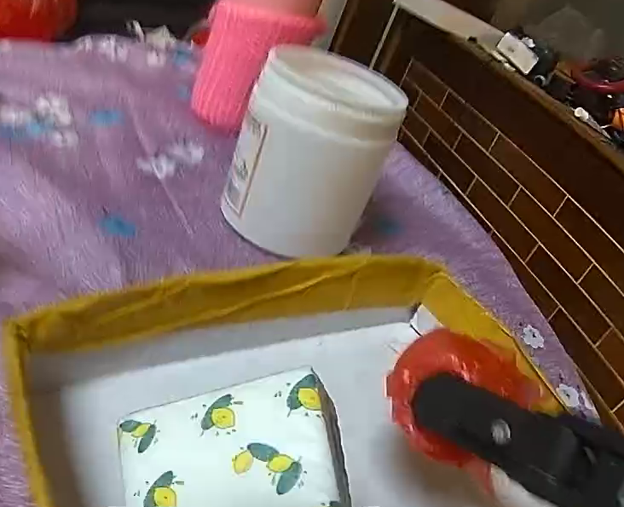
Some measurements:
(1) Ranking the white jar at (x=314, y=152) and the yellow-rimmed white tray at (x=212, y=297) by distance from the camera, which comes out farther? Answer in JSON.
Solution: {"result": "white jar"}
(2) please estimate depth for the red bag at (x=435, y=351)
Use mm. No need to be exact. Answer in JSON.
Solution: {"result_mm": 171}
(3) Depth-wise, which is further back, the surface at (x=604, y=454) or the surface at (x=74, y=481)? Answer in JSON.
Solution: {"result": "surface at (x=74, y=481)"}
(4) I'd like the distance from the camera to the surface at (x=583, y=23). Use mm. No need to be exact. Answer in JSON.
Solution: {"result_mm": 1017}
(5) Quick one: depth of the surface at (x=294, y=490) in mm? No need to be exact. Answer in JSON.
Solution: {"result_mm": 94}
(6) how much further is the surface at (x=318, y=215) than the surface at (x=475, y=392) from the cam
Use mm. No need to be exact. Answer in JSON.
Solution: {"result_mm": 157}
